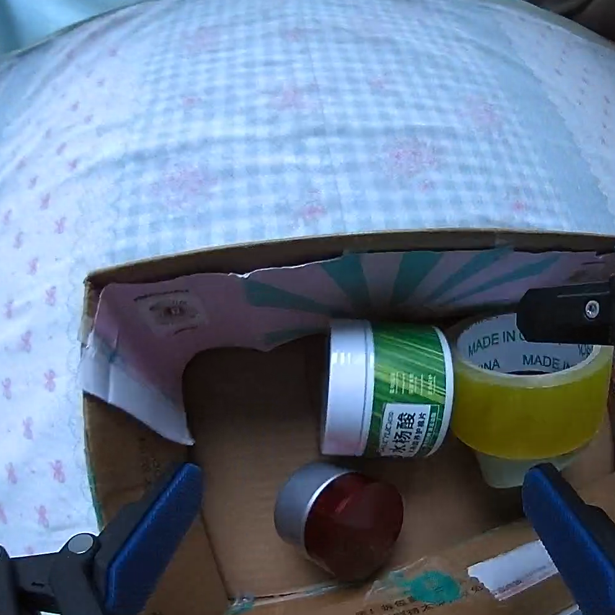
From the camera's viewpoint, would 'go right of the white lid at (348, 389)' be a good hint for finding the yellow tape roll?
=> yes
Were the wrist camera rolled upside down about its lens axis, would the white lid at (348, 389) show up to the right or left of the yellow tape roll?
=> right
